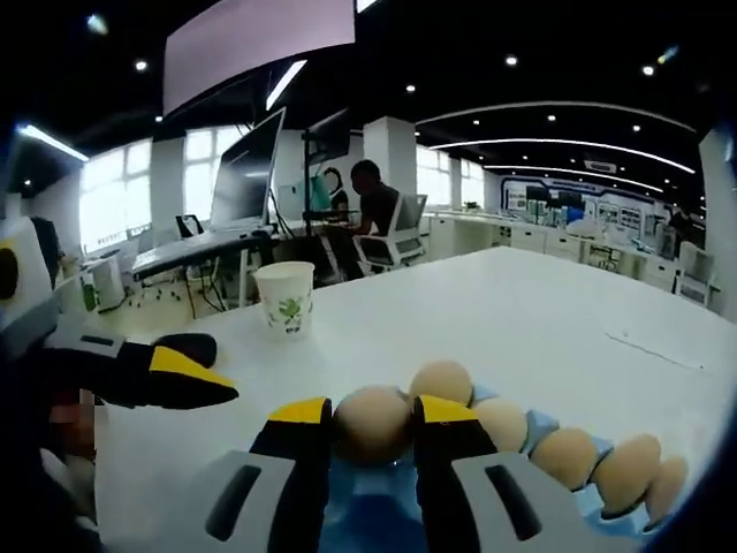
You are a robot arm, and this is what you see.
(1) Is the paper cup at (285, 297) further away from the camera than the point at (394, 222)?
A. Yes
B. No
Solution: B
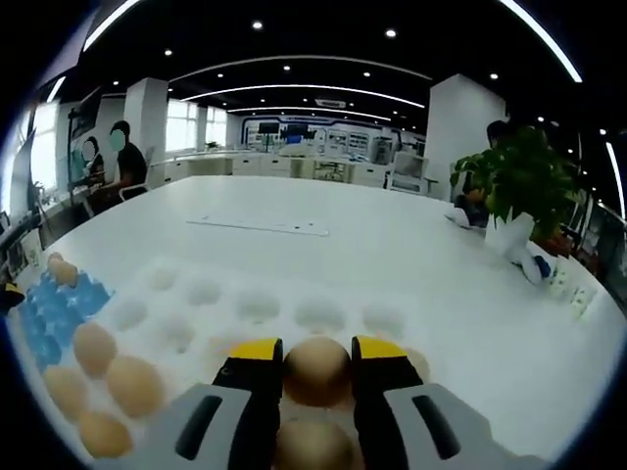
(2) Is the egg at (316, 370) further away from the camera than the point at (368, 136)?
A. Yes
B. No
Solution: B
